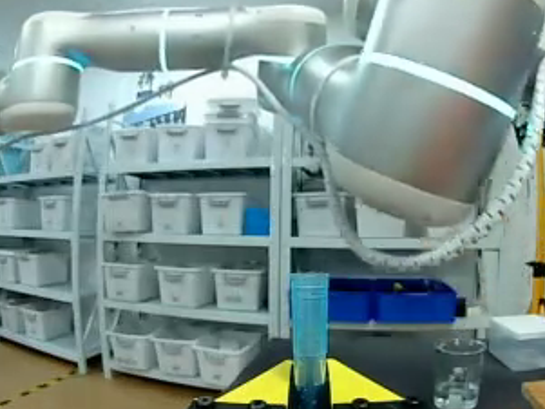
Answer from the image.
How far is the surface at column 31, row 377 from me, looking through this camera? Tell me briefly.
Its depth is about 6.6ft.
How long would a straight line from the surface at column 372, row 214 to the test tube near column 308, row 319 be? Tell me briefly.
The distance is about 6.1ft.
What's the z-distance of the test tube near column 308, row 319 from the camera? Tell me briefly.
Looks like 0.3ft.
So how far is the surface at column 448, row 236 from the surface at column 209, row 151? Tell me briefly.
Approximately 4.6ft.
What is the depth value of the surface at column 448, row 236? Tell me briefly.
It's 5.8ft away.
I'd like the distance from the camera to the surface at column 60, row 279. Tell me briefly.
It's roughly 8.7ft from the lens.
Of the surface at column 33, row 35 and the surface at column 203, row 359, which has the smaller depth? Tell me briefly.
The closer one is the surface at column 33, row 35.
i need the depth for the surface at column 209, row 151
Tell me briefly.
The surface at column 209, row 151 sits about 7.2ft away.
